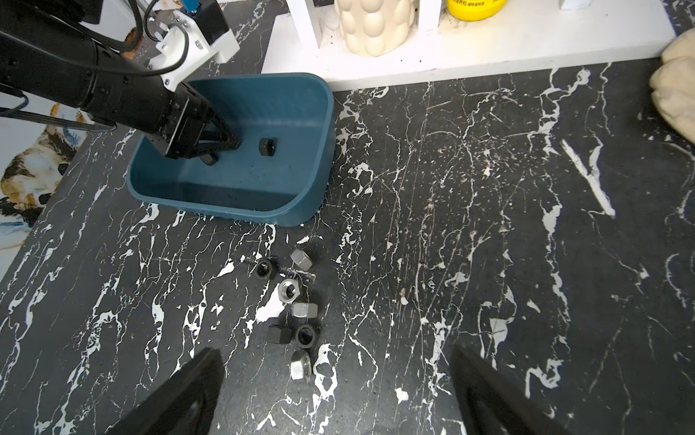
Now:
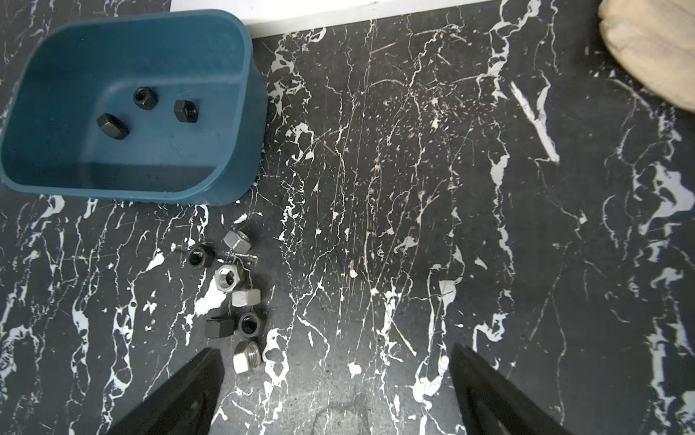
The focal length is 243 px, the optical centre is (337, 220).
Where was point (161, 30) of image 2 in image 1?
[258, 85]
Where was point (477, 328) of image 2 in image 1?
[530, 372]
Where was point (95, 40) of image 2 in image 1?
[205, 89]
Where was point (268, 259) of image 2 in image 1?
[324, 278]
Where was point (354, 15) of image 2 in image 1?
[415, 78]
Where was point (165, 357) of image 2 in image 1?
[226, 356]
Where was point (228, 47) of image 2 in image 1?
[307, 99]
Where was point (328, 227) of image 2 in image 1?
[382, 255]
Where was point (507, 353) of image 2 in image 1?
[563, 403]
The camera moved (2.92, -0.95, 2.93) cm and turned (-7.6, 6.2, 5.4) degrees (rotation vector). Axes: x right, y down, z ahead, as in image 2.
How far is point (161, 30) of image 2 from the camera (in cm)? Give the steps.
Match in image 1: (258, 85)
Lens distortion: small, but non-square pixels can throw off triangulation
Depth ≈ 25.6 cm
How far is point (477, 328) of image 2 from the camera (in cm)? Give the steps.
Match in image 1: (530, 372)
Lens distortion: small, but non-square pixels can throw off triangulation
Depth ≈ 19.5 cm
